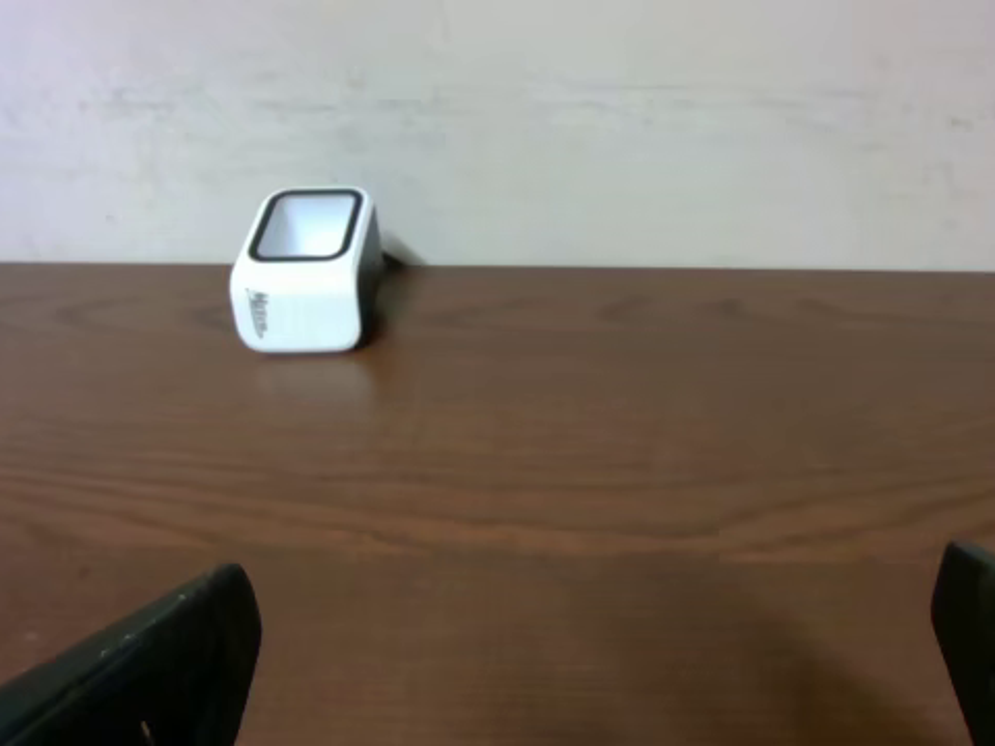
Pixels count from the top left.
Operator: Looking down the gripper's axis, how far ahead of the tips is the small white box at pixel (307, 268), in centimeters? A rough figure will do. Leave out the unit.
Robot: 37
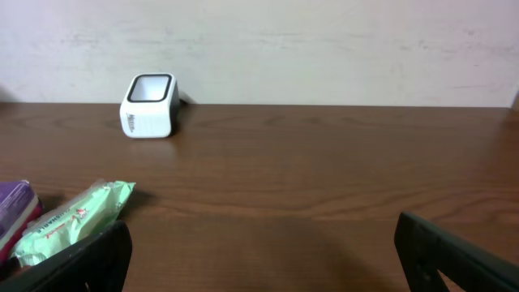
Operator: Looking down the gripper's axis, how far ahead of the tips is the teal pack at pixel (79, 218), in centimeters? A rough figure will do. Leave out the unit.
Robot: 14
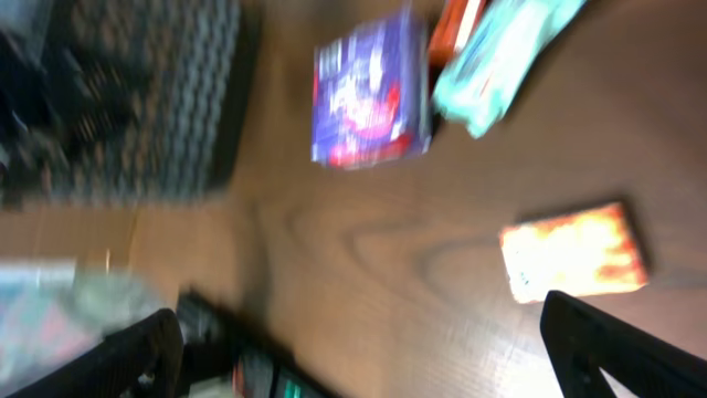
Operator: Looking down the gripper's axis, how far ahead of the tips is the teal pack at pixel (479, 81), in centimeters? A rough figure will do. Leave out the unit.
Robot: 23
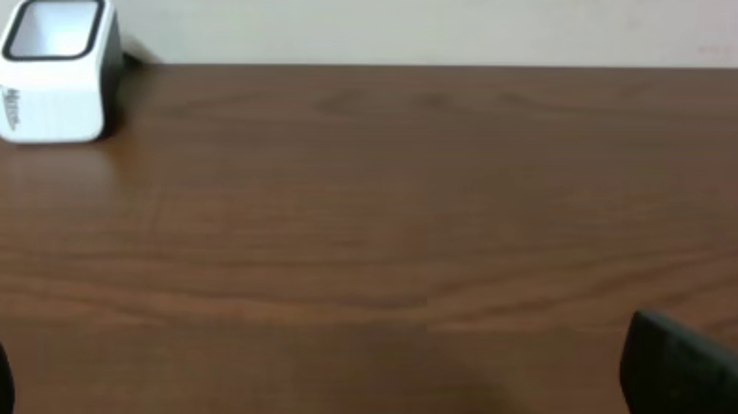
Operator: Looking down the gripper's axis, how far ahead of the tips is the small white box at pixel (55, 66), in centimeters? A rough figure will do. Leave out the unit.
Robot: 37
